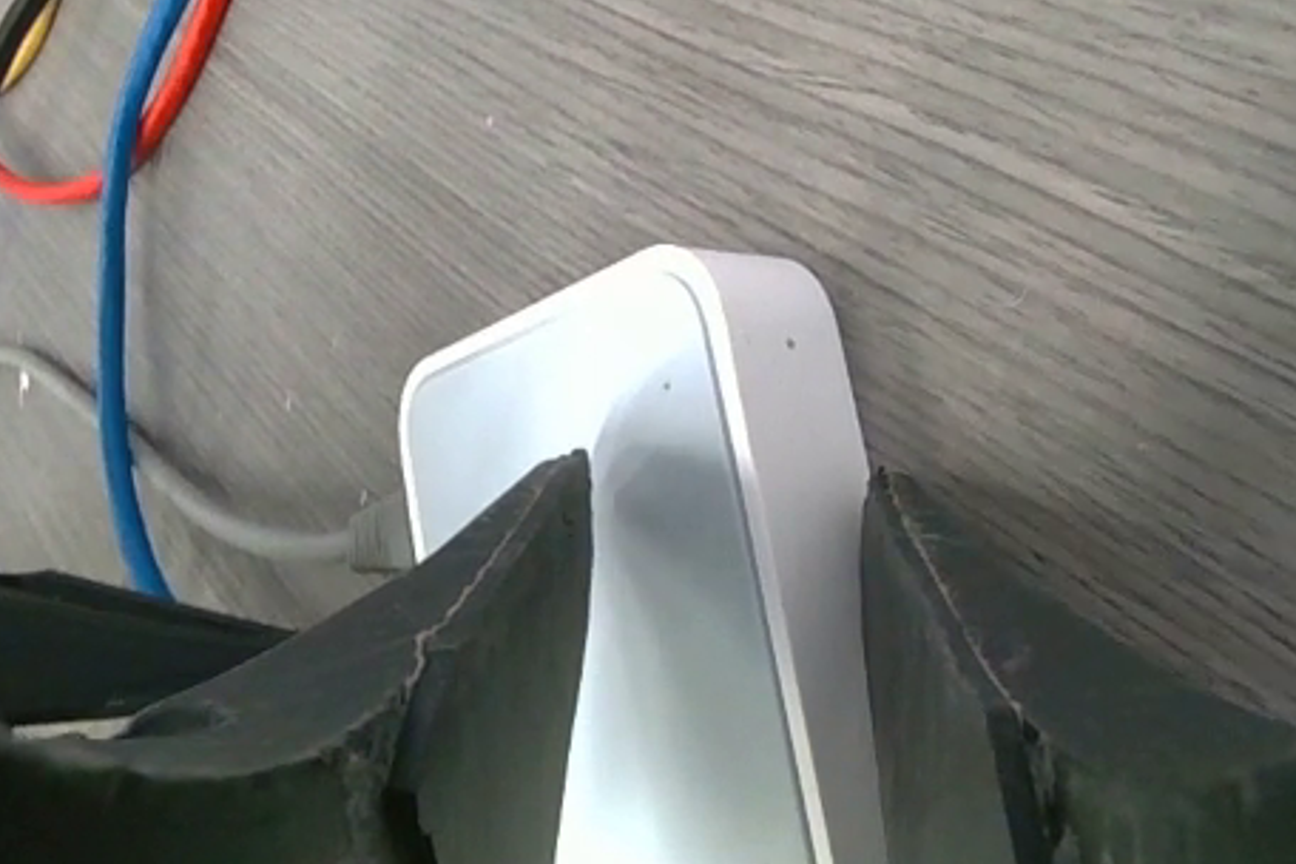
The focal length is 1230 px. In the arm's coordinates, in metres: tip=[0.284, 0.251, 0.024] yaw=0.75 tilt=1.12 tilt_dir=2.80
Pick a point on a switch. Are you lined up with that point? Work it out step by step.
Switch: at (717, 609)
Going straight down, the gripper lands at: (709, 495)
Error right in the image ~ 0.005 m
Error up in the image ~ -0.013 m
Image right, in the arm's axes = (cos(yaw), sin(yaw)) = (cos(0.75), sin(0.75)) = (0.732, 0.682)
Image up, in the arm's axes = (-sin(yaw), cos(yaw)) = (-0.682, 0.732)
Move = error right * image right + error up * image up = 0.005 * (0.732, 0.682) + (-0.013) * (-0.682, 0.732) = (0.013, -0.006) m
Target = tip + move = (0.284, 0.251) + (0.013, -0.006) = (0.297, 0.245) m
Length of the move = sqrt(0.013**2 + (-0.006)**2) = 0.014 m
Lined up (within 0.02 m)? 0.014 < 0.02, so yes
